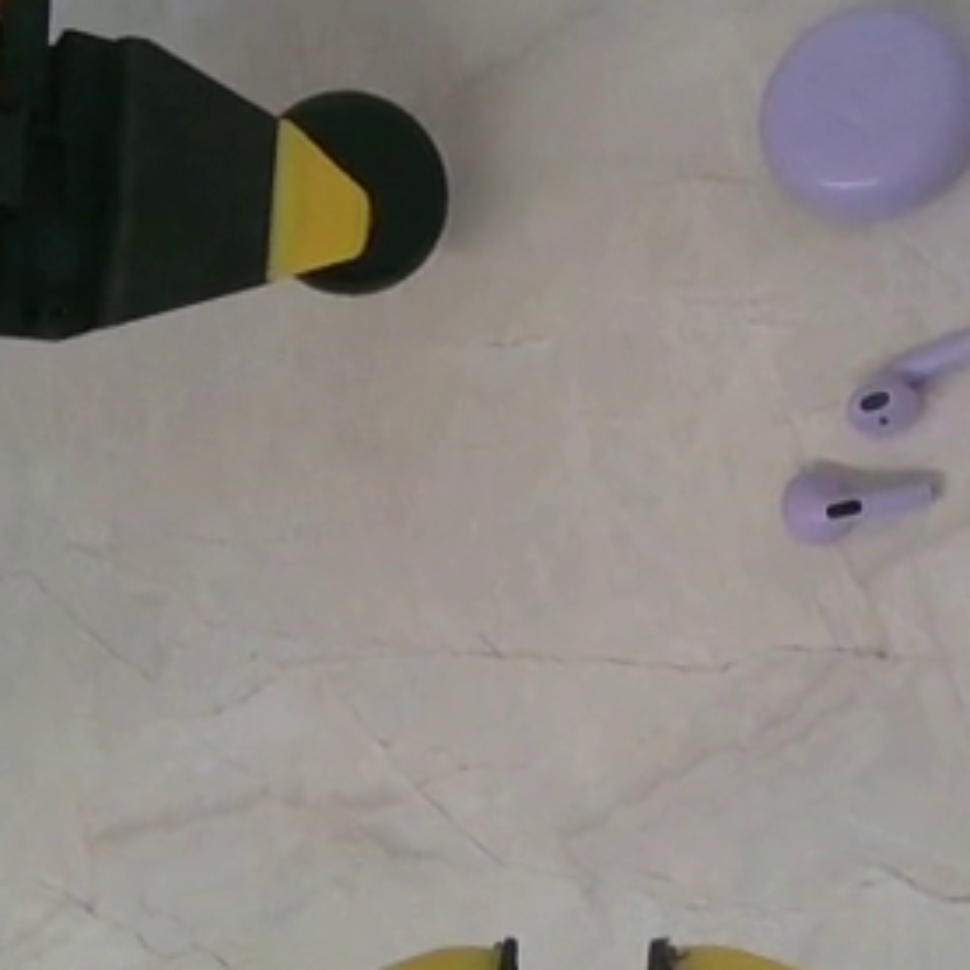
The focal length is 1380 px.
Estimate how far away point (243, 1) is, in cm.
42.4
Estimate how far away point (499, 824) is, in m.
0.34
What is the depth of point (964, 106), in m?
0.30
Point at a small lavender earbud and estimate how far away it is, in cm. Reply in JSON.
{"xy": [891, 404], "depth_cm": 29.6}
